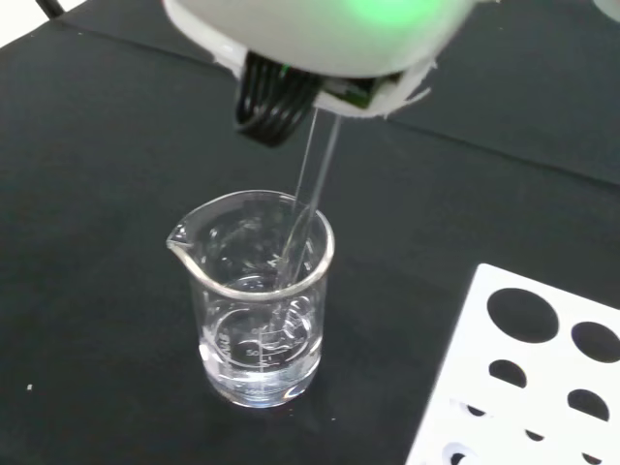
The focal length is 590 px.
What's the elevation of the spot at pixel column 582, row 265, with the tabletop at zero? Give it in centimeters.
Around 0 centimeters
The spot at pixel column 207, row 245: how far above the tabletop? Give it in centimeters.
Around 8 centimeters
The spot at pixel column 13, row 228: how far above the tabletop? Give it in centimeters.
Around 0 centimeters
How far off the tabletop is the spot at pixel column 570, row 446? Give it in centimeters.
Around 7 centimeters
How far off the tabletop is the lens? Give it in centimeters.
Around 28 centimeters
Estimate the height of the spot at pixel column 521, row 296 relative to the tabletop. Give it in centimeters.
Around 8 centimeters
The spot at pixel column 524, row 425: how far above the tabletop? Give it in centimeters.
Around 8 centimeters
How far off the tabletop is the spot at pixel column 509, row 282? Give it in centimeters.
Around 8 centimeters
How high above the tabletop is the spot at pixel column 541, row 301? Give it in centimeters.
Around 8 centimeters
